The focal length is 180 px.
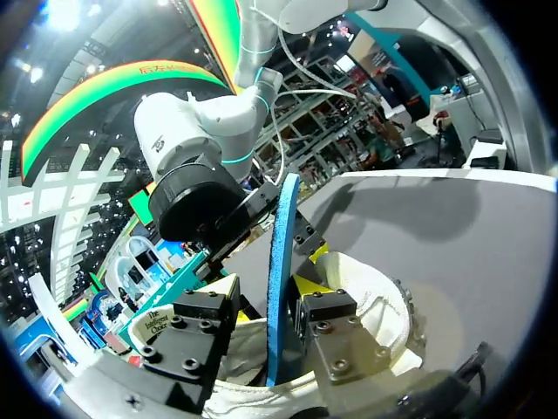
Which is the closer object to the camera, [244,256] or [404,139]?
[244,256]

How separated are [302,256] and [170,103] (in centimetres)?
40.6

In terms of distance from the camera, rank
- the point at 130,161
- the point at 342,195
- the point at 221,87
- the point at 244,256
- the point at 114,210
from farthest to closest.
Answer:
the point at 114,210 → the point at 130,161 → the point at 221,87 → the point at 244,256 → the point at 342,195

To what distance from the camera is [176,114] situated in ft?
0.668

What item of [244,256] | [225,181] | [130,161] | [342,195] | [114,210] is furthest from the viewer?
[114,210]

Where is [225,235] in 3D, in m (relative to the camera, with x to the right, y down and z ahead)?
(-0.044, 0.026, 0.172)

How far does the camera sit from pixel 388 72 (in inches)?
94.79

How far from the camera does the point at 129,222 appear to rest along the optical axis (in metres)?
5.478

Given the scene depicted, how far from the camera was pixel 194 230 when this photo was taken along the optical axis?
15.1 centimetres

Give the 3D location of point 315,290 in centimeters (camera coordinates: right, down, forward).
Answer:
(2.4, 4.5, 9.2)

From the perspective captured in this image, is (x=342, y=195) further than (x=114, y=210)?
No

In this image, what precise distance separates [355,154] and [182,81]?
4.492m

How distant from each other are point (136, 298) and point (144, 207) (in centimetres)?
322.5

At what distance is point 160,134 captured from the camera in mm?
186

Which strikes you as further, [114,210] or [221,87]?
[114,210]

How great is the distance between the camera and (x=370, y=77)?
10.221ft

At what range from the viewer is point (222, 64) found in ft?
12.534

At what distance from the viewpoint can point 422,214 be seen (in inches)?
8.57

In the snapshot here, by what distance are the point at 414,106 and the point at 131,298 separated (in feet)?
27.216

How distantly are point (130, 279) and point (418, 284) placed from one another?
6186 millimetres

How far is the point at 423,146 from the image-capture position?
178.6cm

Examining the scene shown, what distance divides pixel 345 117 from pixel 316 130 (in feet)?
1.499

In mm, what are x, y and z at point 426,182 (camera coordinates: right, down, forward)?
(303, -48, 262)
